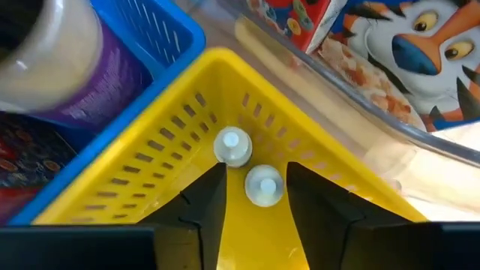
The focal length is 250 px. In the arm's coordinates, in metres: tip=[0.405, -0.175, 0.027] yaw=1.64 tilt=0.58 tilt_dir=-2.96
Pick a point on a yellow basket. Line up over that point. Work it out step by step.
Yellow basket: at (256, 109)
Going straight down, the gripper lands at: (262, 175)
Error right in the image ~ -0.002 m
Error up in the image ~ 0.026 m
Image right, in the arm's axes = (cos(yaw), sin(yaw)) = (cos(1.64), sin(1.64)) = (-0.069, 0.998)
Image up, in the arm's axes = (-sin(yaw), cos(yaw)) = (-0.998, -0.069)
Move = error right * image right + error up * image up = -0.002 * (-0.069, 0.998) + 0.026 * (-0.998, -0.069) = (-0.026, -0.004) m
New position = tip + move = (0.405, -0.175) + (-0.026, -0.004) = (0.379, -0.179) m
Distance to move = sqrt((-0.026)**2 + (-0.004)**2) = 0.026 m
Lined up already (within 0.02 m)? 0.026 >= 0.02, so no
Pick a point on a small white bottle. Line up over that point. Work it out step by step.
Small white bottle: at (264, 181)
Going straight down, the gripper lands at: (262, 175)
Error right in the image ~ 0.001 m
Error up in the image ~ -0.003 m
Image right, in the arm's axes = (cos(yaw), sin(yaw)) = (cos(1.64), sin(1.64)) = (-0.069, 0.998)
Image up, in the arm's axes = (-sin(yaw), cos(yaw)) = (-0.998, -0.069)
Move = error right * image right + error up * image up = 0.001 * (-0.069, 0.998) + (-0.003) * (-0.998, -0.069) = (0.003, 0.001) m
New position = tip + move = (0.405, -0.175) + (0.003, 0.001) = (0.408, -0.174) m
Distance to move = sqrt(0.003**2 + 0.001**2) = 0.003 m
Lined up already (within 0.02 m)? 0.003 < 0.02, so yes
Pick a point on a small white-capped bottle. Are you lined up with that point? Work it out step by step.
Small white-capped bottle: at (232, 143)
Going straight down, the gripper lands at: (262, 175)
Error right in the image ~ -0.013 m
Error up in the image ~ 0.013 m
Image right, in the arm's axes = (cos(yaw), sin(yaw)) = (cos(1.64), sin(1.64)) = (-0.069, 0.998)
Image up, in the arm's axes = (-sin(yaw), cos(yaw)) = (-0.998, -0.069)
Move = error right * image right + error up * image up = -0.013 * (-0.069, 0.998) + 0.013 * (-0.998, -0.069) = (-0.012, -0.014) m
New position = tip + move = (0.405, -0.175) + (-0.012, -0.014) = (0.393, -0.189) m
Distance to move = sqrt((-0.012)**2 + (-0.014)**2) = 0.018 m
Lined up (within 0.02 m)? 0.018 < 0.02, so yes
